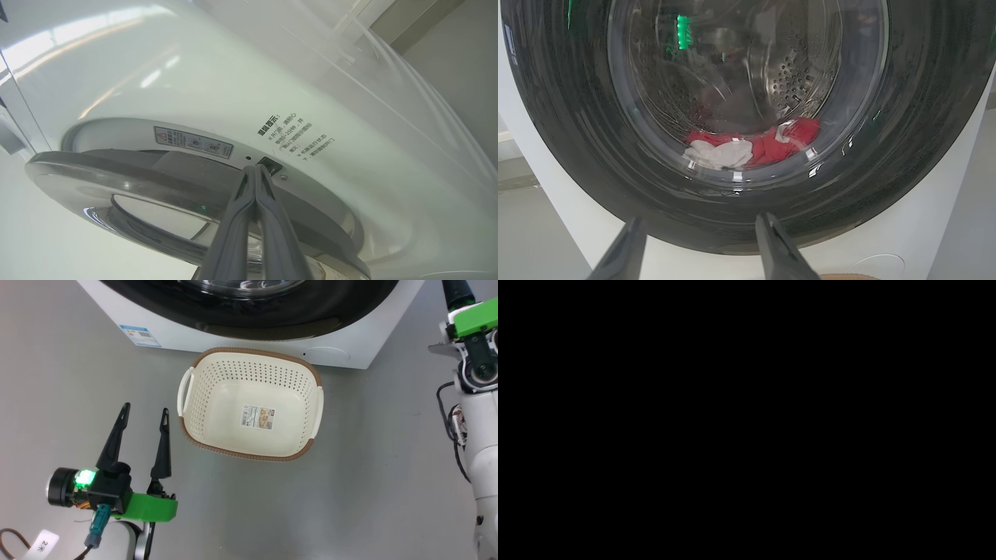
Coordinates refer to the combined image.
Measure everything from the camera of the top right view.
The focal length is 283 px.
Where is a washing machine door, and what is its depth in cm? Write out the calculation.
Location: (917, 117)
Edge pixels: (528, 114), (971, 114)
Span in the image = 971 - 528 = 443 px
Actual span ≈ 44.9 cm
Depth = focal length · actual span / span in the image = 283 · 44.9 / 443 = 28.7 cm
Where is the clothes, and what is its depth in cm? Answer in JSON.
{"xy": [765, 145], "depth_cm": 39.7}
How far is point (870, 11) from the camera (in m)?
0.283
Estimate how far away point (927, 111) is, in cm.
28.2
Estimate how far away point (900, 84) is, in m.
0.281
